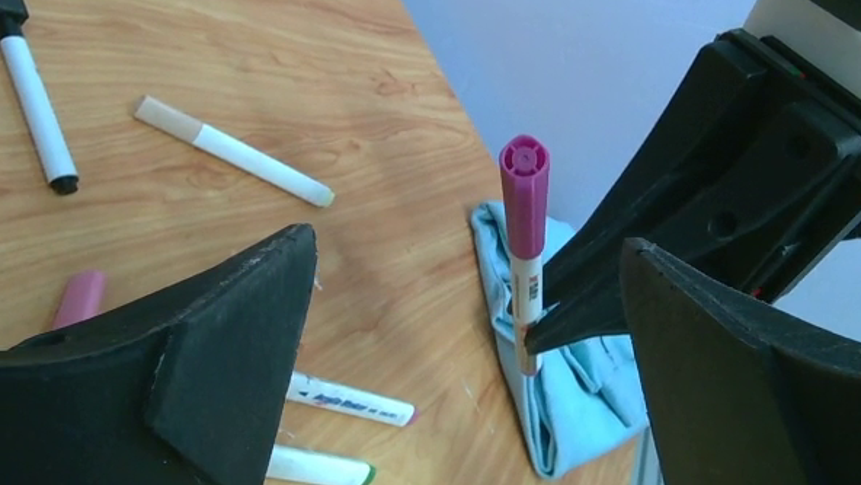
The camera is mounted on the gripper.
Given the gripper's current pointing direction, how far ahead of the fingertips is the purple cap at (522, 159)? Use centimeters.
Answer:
roughly 1.1 cm
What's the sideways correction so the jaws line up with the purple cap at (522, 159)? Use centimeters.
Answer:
right by 1.4 cm
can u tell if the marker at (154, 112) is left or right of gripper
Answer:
left
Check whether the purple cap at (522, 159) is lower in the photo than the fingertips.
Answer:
no
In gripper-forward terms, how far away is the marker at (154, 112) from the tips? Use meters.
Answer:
roughly 0.115 m
